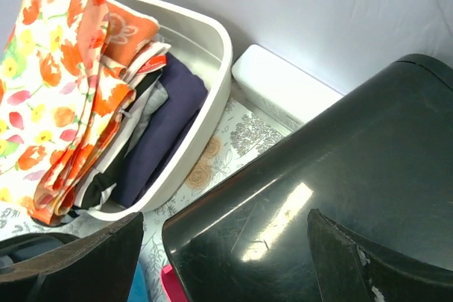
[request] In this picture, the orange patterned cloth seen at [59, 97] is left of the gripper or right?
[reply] left
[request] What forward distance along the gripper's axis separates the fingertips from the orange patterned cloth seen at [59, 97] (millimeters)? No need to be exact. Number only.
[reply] 196
